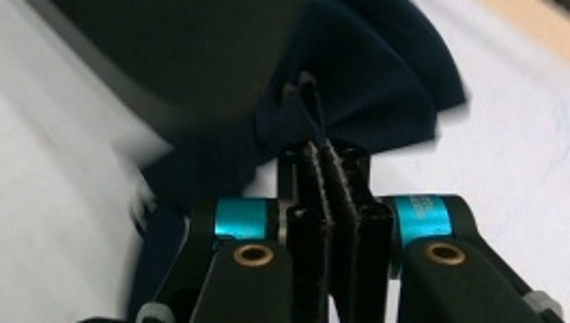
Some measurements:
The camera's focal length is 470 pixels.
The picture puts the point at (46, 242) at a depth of 0.179 m.
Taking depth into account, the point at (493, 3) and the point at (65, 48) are 0.263 m apart.
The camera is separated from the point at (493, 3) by 0.310 m.
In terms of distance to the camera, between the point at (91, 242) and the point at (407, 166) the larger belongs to the point at (407, 166).
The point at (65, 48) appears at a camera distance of 0.229 m.
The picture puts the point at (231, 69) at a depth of 0.236 m.
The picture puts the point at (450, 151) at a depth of 0.227 m.
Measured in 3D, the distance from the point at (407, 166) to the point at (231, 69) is 0.098 m.
